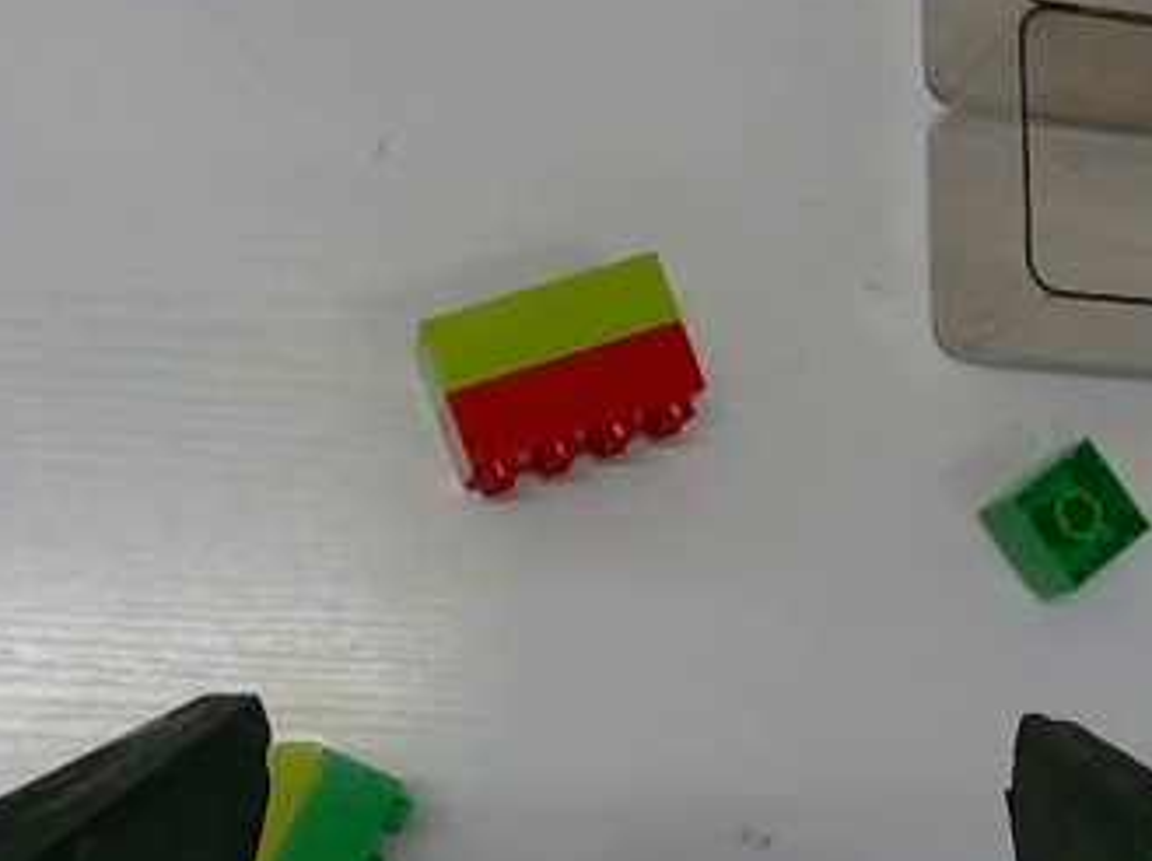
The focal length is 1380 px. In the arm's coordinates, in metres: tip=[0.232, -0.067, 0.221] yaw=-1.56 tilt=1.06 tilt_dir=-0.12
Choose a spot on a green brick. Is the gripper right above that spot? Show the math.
Green brick: at (1062, 519)
Spot straight below the gripper: (475, 777)
Offset right in the picture ~ 0.161 m
Offset up in the picture ~ 0.073 m
Picture right, in the arm's axes = (cos(yaw), sin(yaw)) = (cos(-1.56), sin(-1.56)) = (0.011, -1.000)
Picture up, in the arm's axes = (-sin(yaw), cos(yaw)) = (1.000, 0.011)
Move = offset right * picture right + offset up * picture up = 0.161 * (0.011, -1.000) + 0.073 * (1.000, 0.011) = (0.075, -0.160) m
New position = tip + move = (0.232, -0.067) + (0.075, -0.160) = (0.307, -0.227) m
Distance to move = sqrt(0.075**2 + (-0.160)**2) = 0.177 m
Lined up (within 0.02 m)? 0.177 >= 0.02, so no
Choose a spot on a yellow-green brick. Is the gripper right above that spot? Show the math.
Yellow-green brick: at (512, 334)
Spot straight below the gripper: (475, 777)
Offset right in the picture ~ 0.003 m
Offset up in the picture ~ 0.107 m
Picture right, in the arm's axes = (cos(yaw), sin(yaw)) = (cos(-1.56), sin(-1.56)) = (0.011, -1.000)
Picture up, in the arm's axes = (-sin(yaw), cos(yaw)) = (1.000, 0.011)
Move = offset right * picture right + offset up * picture up = 0.003 * (0.011, -1.000) + 0.107 * (1.000, 0.011) = (0.107, -0.002) m
New position = tip + move = (0.232, -0.067) + (0.107, -0.002) = (0.339, -0.069) m
Distance to move = sqrt(0.107**2 + (-0.002)**2) = 0.107 m
Lined up (within 0.02 m)? 0.107 >= 0.02, so no
